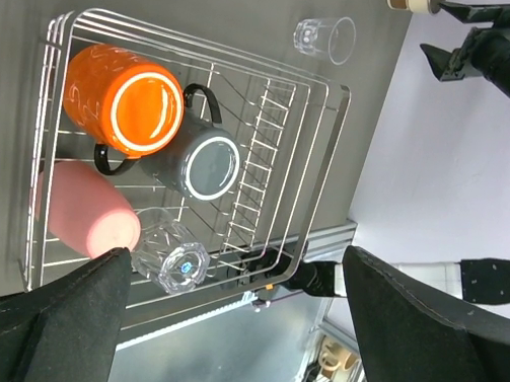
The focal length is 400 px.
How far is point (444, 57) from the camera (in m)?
0.676
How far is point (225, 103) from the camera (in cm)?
55.1
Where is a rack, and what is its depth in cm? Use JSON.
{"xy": [265, 94], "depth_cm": 59.3}
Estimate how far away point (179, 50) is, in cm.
46.5
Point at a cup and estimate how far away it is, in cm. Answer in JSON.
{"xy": [123, 97], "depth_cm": 32.4}
